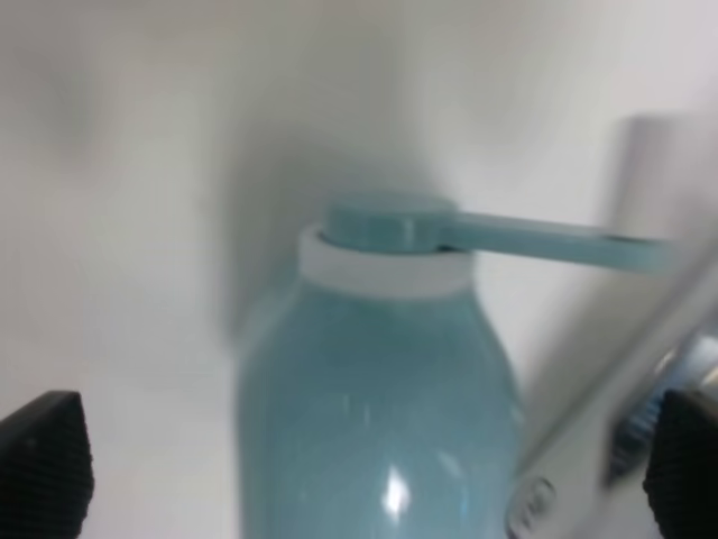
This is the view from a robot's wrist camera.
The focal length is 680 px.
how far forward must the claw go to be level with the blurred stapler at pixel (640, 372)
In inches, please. Roughly 2.7 inches.
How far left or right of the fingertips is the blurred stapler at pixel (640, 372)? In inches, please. 3.1 inches to the right.
